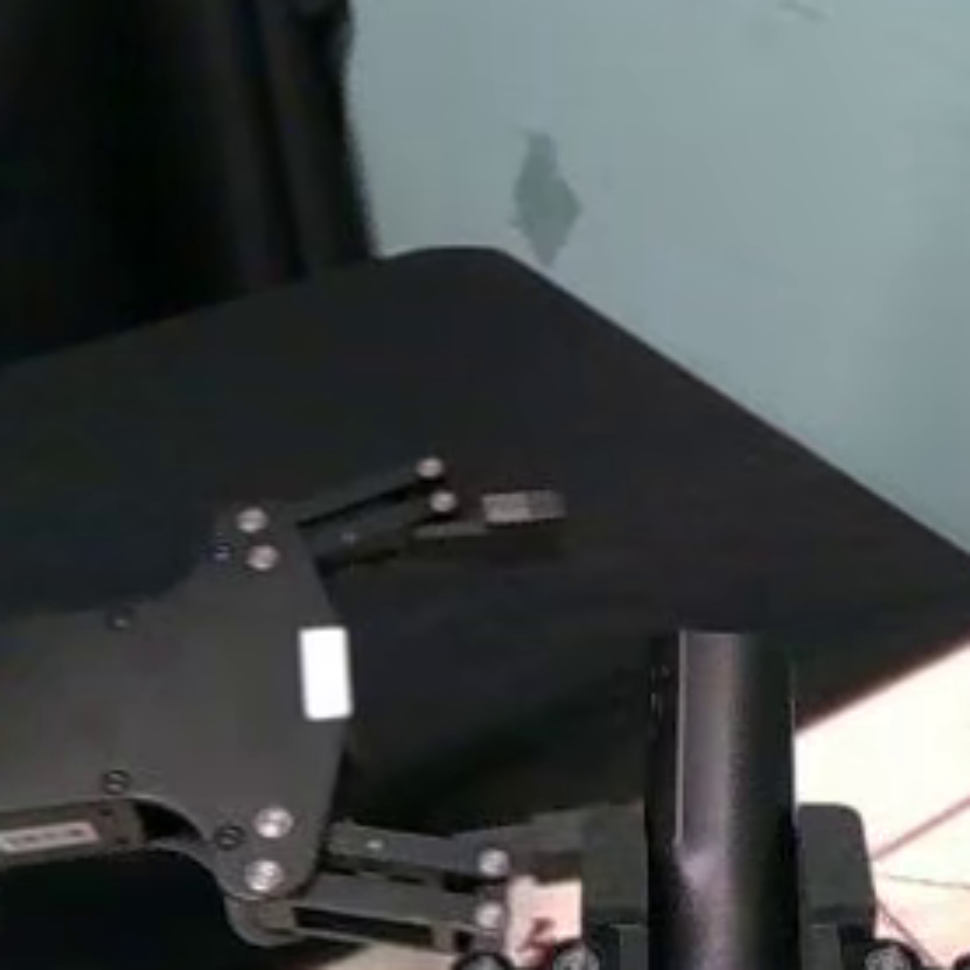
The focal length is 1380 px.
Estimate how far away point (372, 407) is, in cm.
62.9
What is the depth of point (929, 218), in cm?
48.5
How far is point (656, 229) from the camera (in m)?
0.637
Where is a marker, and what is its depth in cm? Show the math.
Location: (726, 782)
Edges: (649, 882), (796, 882)
Apparent size = 796 − 649 = 147 px
True size ≈ 1.7 cm
Depth = focal length × true size ÷ apparent size = 1380 × 1.7 ÷ 147 = 16.0 cm
